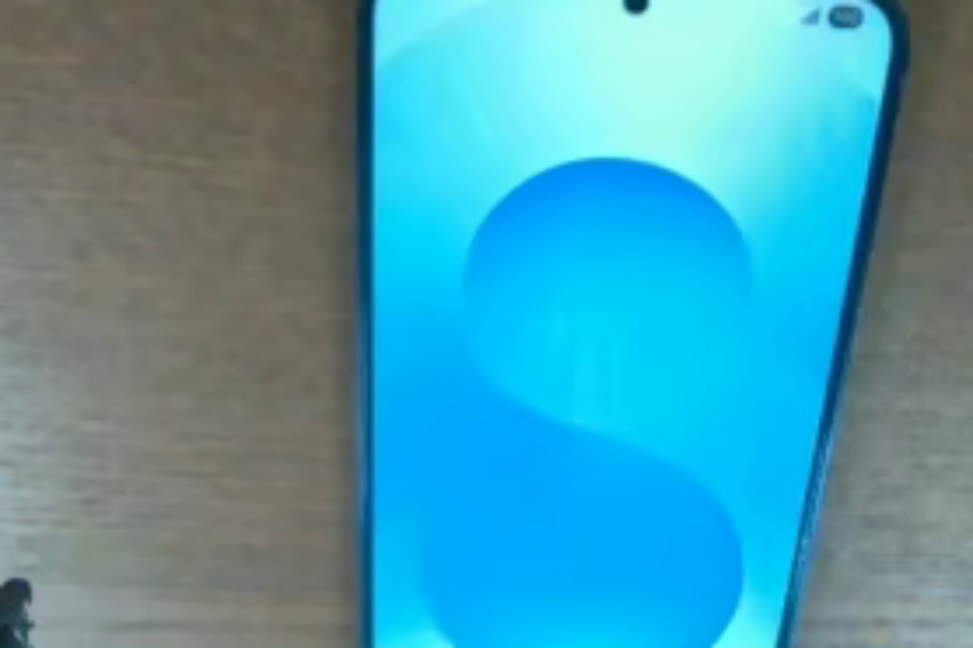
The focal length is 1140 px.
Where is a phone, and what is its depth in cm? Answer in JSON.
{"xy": [624, 138], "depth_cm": 16.5}
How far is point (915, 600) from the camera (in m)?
0.209
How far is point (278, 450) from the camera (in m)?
0.197
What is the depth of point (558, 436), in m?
0.186
